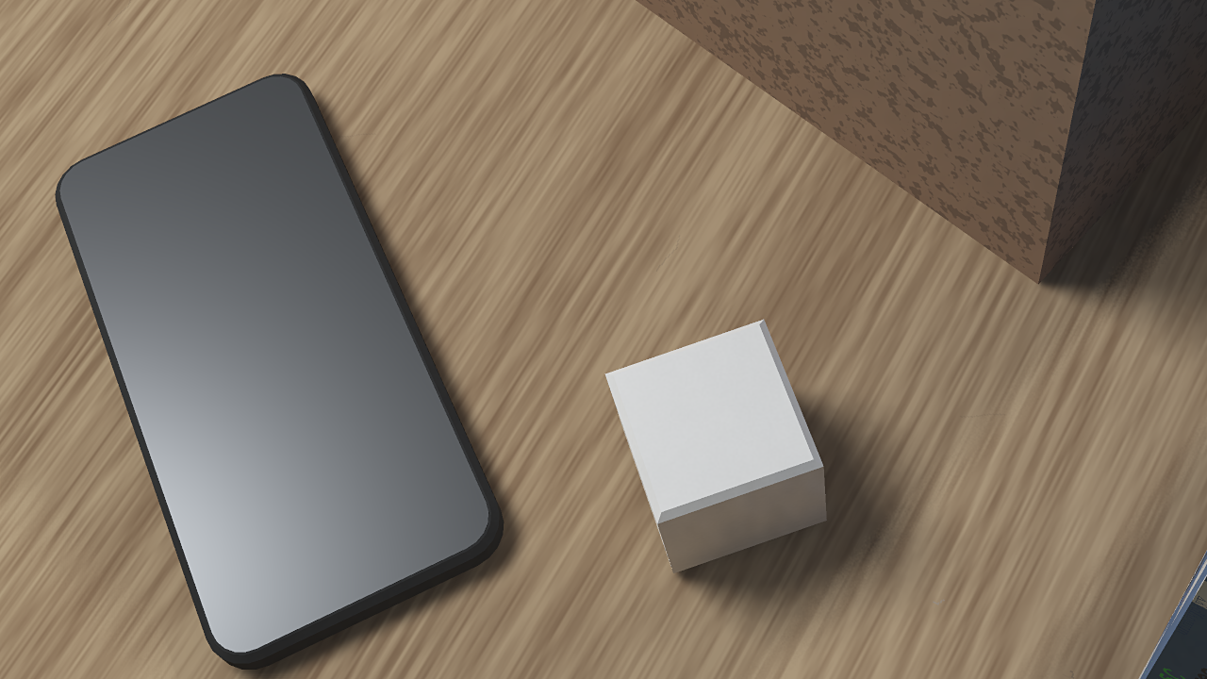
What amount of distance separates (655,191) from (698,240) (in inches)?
0.67

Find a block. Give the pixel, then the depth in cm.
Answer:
[719, 445], 33.1 cm

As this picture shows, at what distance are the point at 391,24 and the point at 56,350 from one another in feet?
0.384

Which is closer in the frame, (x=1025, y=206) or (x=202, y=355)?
(x=1025, y=206)

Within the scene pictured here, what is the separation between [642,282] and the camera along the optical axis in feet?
1.275

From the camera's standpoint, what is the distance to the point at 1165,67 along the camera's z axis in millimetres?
342

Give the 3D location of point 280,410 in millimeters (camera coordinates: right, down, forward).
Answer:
(-73, 16, 378)

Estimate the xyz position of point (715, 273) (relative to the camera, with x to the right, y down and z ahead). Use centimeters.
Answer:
(2.6, -1.5, 38.7)

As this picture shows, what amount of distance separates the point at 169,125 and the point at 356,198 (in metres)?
0.055

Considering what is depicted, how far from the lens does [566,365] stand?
1.253 ft

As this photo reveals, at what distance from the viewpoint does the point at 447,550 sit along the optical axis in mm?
358

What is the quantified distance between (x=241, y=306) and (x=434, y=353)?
0.046m

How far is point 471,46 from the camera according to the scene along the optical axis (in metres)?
0.425

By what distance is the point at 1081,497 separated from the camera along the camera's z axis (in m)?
0.352

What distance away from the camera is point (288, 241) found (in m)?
0.397

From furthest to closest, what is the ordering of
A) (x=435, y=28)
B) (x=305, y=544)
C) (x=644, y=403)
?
(x=435, y=28)
(x=305, y=544)
(x=644, y=403)

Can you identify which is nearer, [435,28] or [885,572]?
[885,572]

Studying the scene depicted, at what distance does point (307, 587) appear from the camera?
0.358 meters
